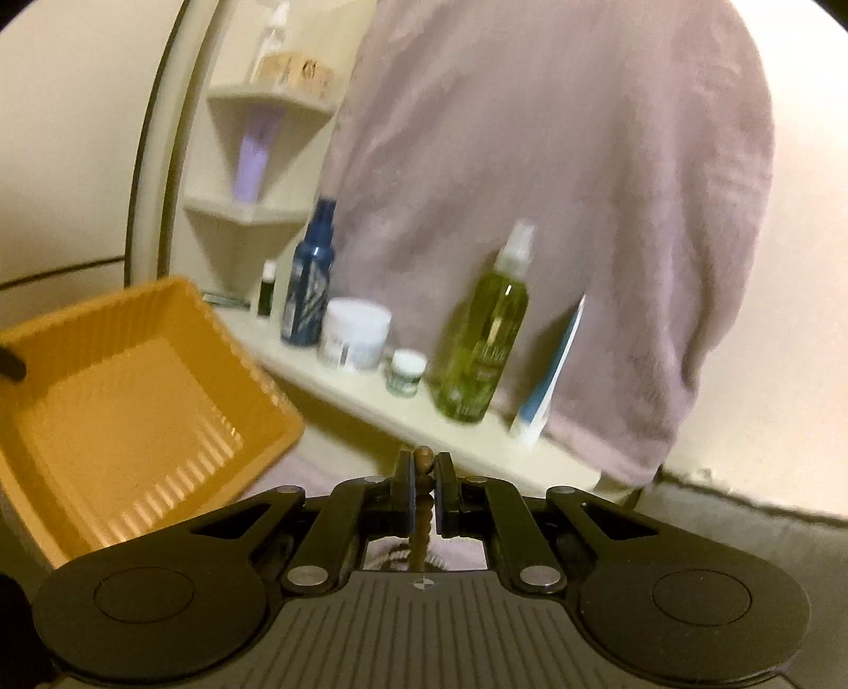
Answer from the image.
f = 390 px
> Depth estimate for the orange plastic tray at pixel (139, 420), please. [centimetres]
30 centimetres
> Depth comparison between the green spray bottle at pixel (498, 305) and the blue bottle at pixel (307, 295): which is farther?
the blue bottle
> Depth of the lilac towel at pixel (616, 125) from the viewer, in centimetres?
26 centimetres
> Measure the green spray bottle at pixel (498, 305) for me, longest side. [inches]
7 inches
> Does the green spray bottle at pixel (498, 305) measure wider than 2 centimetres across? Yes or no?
yes
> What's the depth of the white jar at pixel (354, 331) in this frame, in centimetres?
35 centimetres
